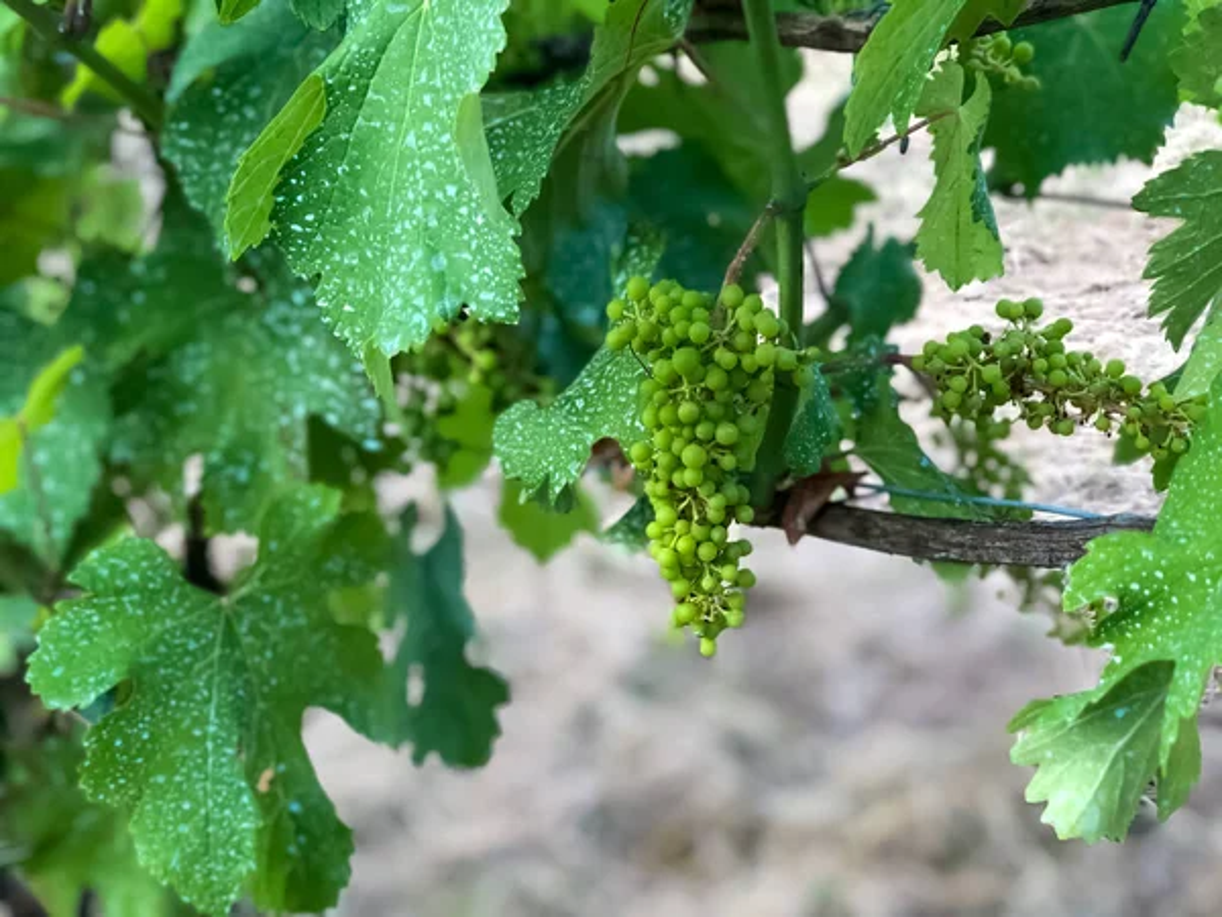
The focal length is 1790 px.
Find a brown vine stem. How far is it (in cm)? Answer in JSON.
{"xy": [962, 536], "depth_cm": 59.6}
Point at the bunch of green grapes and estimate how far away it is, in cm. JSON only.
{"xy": [701, 433], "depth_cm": 54.8}
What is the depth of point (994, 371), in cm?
56.9
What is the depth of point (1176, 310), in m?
0.592
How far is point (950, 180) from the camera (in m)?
0.579
